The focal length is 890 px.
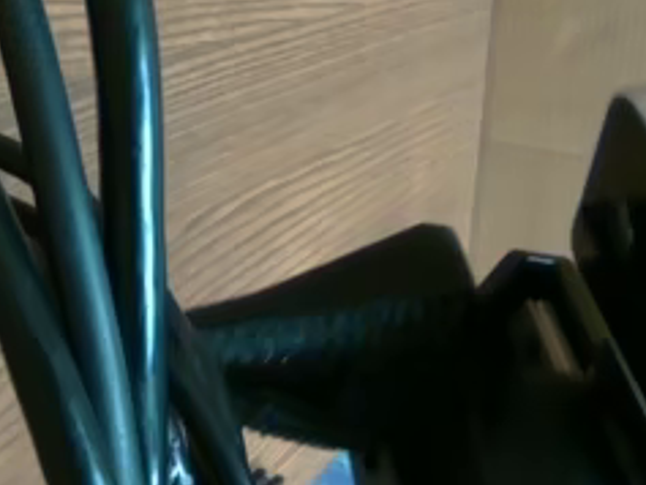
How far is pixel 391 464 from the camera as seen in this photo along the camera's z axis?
206 millimetres

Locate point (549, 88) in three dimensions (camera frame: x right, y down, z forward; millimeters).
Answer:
(201, -142, 861)

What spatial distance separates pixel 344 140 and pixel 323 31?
3.46 inches

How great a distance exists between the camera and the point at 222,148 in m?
0.49

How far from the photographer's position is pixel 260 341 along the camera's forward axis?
181 mm

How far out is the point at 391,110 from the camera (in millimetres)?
693

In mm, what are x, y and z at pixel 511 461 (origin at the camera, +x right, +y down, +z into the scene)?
(34, 41, 176)

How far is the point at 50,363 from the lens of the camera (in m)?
0.06

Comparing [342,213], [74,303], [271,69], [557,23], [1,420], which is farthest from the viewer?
[557,23]

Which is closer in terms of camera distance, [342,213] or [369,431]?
[369,431]

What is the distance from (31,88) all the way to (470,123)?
2.693 feet

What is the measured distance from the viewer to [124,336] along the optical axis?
67mm

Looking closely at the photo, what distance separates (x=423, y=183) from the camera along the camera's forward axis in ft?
2.57

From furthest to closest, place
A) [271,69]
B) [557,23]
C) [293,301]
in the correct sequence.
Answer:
[557,23], [271,69], [293,301]

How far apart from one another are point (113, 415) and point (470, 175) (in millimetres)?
848

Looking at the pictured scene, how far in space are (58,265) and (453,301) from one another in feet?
0.44

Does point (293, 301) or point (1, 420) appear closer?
point (293, 301)

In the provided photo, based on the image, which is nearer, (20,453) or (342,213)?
(20,453)

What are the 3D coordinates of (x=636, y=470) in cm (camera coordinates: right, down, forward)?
(5.4, 4.0, 17.2)

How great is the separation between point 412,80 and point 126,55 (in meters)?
0.67

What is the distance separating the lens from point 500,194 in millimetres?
911

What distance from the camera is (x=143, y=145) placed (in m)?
0.07
